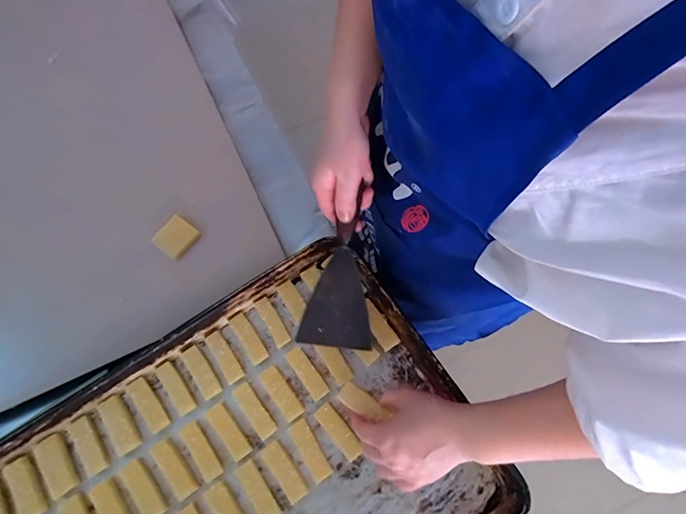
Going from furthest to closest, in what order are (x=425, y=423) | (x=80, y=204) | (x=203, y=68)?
(x=80, y=204) > (x=203, y=68) > (x=425, y=423)

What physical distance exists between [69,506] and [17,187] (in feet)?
2.777

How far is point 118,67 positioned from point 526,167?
1.145 metres

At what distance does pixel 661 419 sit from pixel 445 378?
0.796 feet

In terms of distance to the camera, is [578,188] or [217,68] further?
[217,68]

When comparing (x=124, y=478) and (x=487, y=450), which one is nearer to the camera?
(x=487, y=450)

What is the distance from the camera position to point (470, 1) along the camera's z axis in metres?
0.191

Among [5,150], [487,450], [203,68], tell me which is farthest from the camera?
[5,150]

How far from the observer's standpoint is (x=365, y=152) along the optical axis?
16.13 inches

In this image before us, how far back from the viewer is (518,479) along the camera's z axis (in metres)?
0.448

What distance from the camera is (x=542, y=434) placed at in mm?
352

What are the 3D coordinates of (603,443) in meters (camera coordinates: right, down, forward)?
(0.197, 0.141, 0.296)

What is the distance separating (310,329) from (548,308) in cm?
29.2

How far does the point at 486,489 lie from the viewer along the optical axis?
0.474 meters

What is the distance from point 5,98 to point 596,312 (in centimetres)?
113.9

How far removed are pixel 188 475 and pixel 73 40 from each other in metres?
0.965

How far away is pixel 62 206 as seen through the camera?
109.4 centimetres

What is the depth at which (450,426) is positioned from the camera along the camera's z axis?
0.395 m

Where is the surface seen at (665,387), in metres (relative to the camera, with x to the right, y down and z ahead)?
(0.206, 0.084, 0.250)

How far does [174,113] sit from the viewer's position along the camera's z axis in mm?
1184

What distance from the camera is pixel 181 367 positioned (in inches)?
21.03

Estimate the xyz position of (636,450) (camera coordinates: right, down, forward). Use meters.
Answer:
(0.200, 0.132, 0.266)

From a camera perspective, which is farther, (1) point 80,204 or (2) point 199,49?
(1) point 80,204
